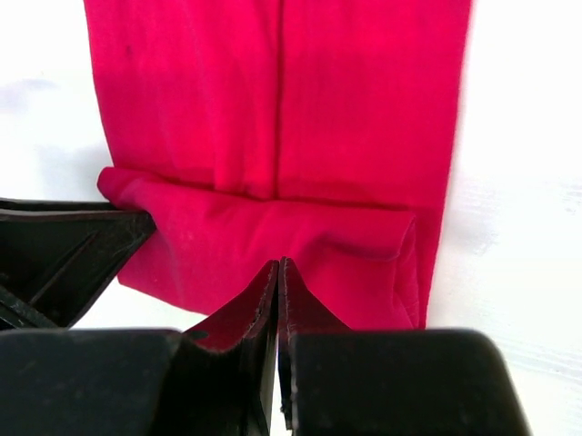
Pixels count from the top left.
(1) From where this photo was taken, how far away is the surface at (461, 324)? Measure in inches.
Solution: 7.4 inches.
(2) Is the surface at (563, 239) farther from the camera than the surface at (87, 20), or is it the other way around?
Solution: The surface at (87, 20).
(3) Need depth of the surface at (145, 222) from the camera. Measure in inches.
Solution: 8.5 inches.
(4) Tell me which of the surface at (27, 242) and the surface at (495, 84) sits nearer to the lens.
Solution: The surface at (495, 84).
